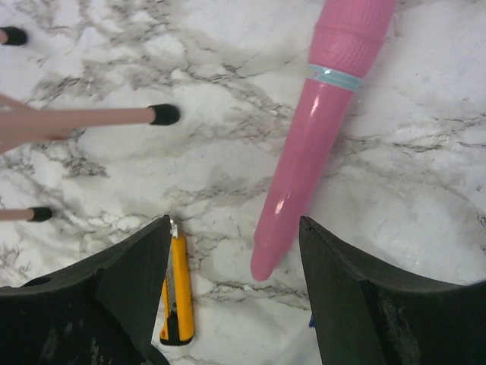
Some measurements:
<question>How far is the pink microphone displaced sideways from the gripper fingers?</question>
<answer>0.070 metres right</answer>
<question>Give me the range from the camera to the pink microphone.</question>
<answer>0.175 metres</answer>
